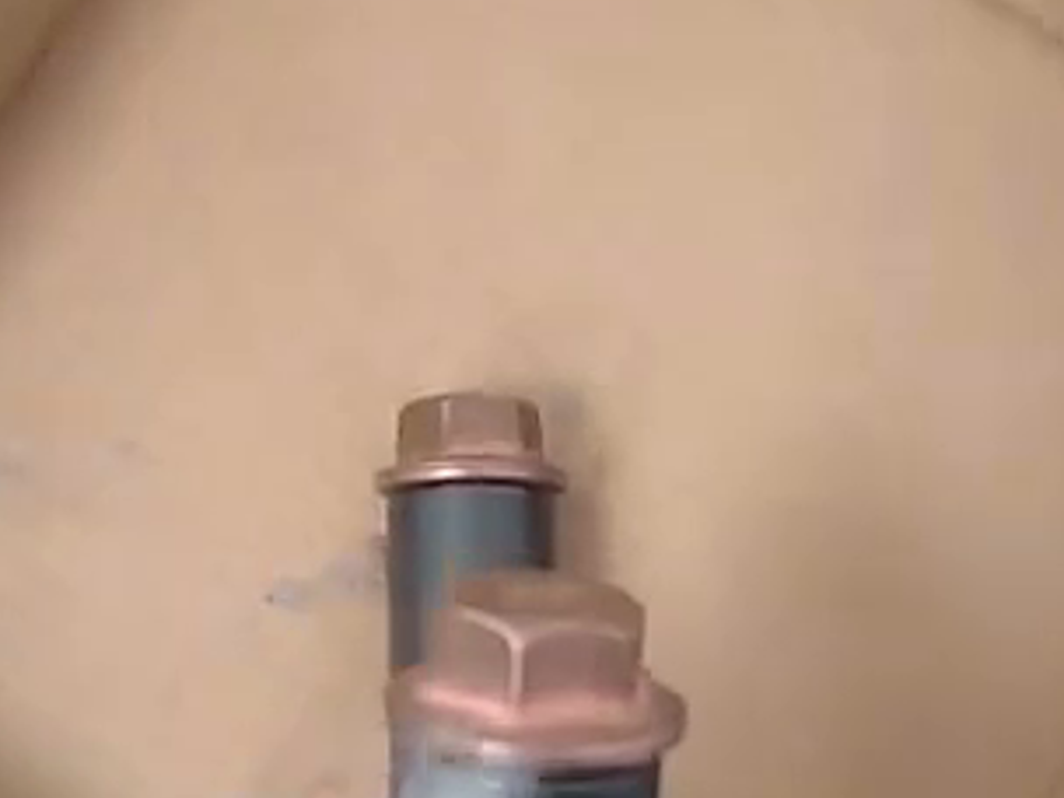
distance from the copper bolt at (449, 435) to the cardboard box at (1009, 250) (cm):
8.0
